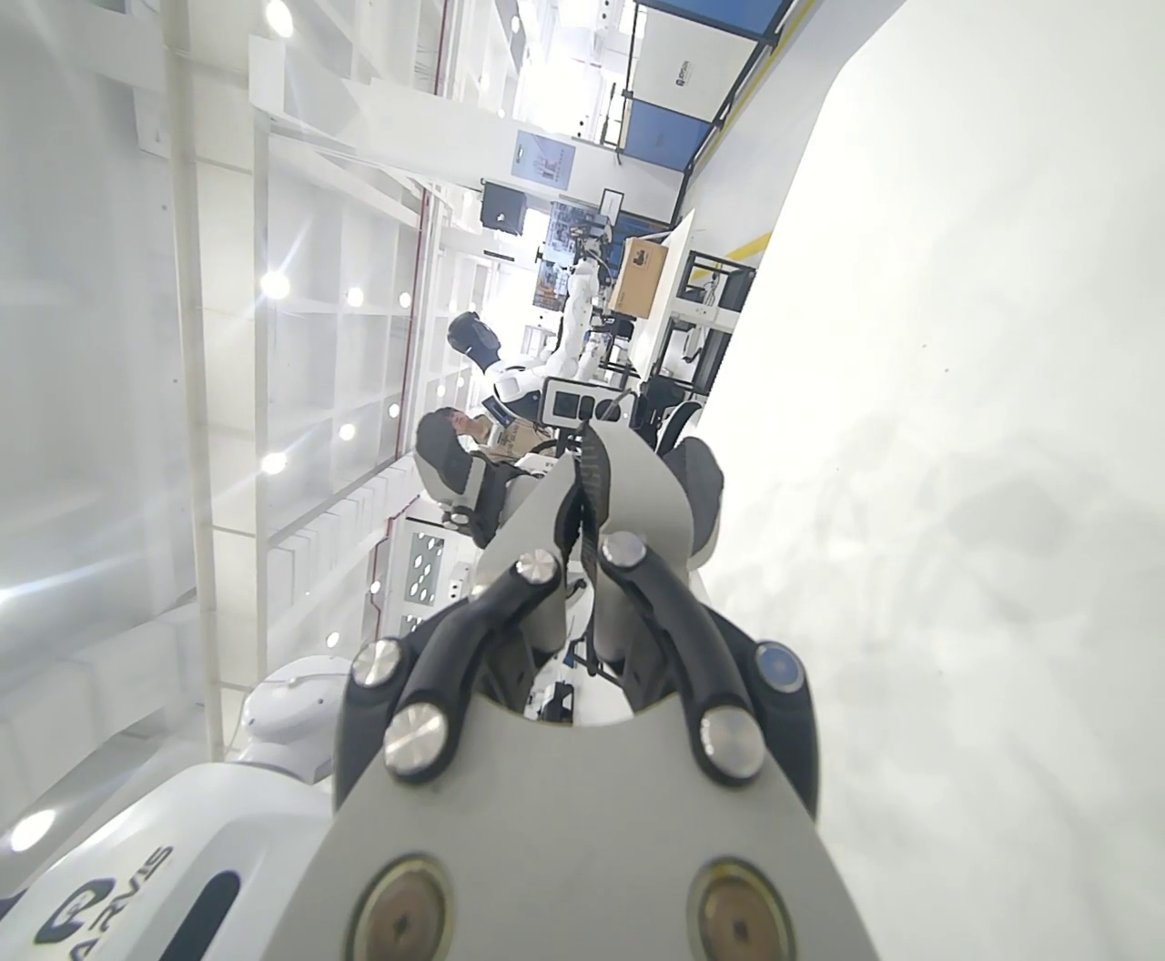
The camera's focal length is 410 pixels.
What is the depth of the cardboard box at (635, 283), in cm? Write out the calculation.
Real span ≈ 29.8 cm
Endpoints: (627, 314), (648, 241)
Span in pixels = √((648 − 627)² + (314 − 241)²) = 76 px
Distance = focal length × real span ÷ span in pixels = 410 × 29.8 ÷ 76 = 160.8 cm
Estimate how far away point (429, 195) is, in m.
4.518
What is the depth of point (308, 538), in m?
4.207
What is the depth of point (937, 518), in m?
0.216
